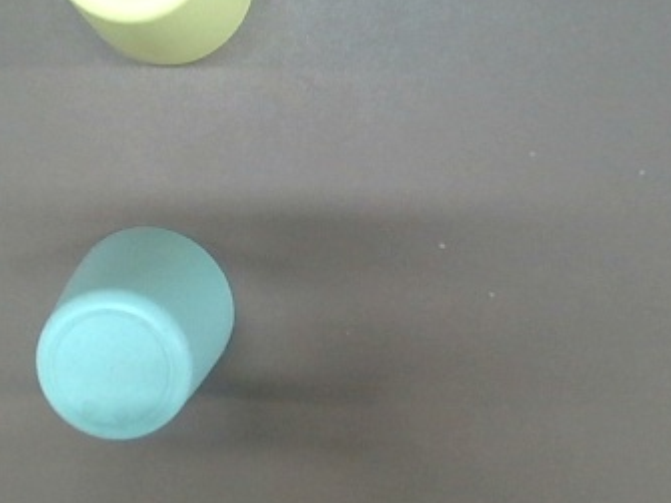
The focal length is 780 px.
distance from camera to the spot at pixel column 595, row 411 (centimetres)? 37.1
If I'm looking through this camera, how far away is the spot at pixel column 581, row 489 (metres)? 0.378
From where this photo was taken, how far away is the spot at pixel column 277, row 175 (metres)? 0.341
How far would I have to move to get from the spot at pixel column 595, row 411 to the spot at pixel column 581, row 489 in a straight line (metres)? 0.040
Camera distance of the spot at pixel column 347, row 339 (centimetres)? 35.7
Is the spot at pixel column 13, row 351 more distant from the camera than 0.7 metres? No
